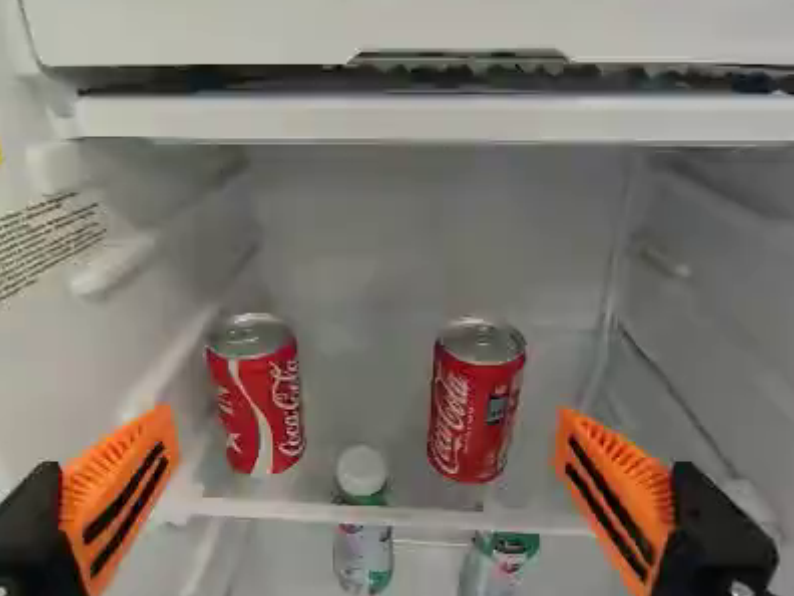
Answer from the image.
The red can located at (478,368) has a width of 5.2 centimetres.
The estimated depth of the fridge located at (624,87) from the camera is 19.3 centimetres.
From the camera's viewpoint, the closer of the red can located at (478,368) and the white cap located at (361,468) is the red can.
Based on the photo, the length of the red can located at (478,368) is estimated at 11.2 centimetres.
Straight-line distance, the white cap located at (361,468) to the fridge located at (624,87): 30.9 centimetres.
